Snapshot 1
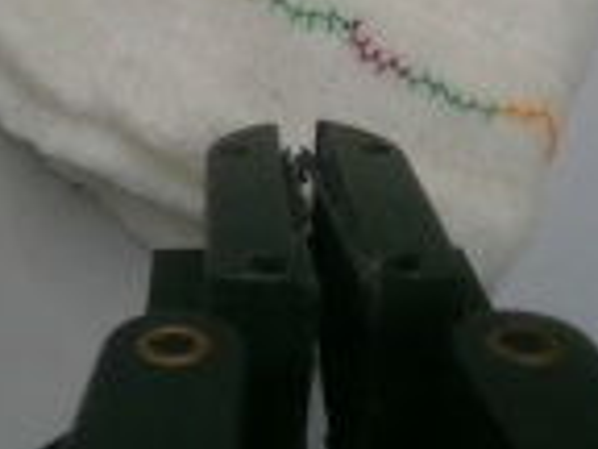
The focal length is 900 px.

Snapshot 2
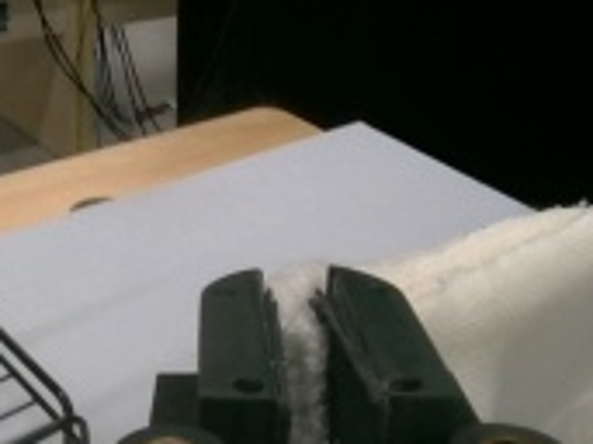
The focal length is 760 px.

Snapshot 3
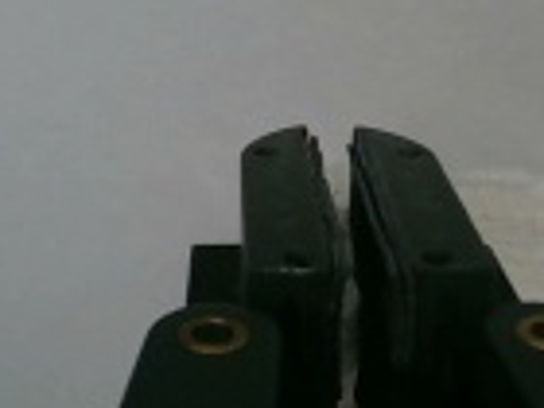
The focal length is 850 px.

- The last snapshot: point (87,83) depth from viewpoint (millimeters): 166
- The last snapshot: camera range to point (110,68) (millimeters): 167
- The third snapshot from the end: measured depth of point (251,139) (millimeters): 99
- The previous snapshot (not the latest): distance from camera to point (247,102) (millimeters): 1576
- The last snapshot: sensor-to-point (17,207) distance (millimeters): 155
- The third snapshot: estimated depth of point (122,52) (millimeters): 169
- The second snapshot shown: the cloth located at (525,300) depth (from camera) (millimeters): 143
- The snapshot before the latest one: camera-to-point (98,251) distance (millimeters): 447
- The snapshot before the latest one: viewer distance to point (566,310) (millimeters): 156
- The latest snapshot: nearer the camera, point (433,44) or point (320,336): point (320,336)
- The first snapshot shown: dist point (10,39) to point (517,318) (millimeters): 77
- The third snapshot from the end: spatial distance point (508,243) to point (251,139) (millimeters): 44
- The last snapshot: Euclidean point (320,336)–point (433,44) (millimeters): 94
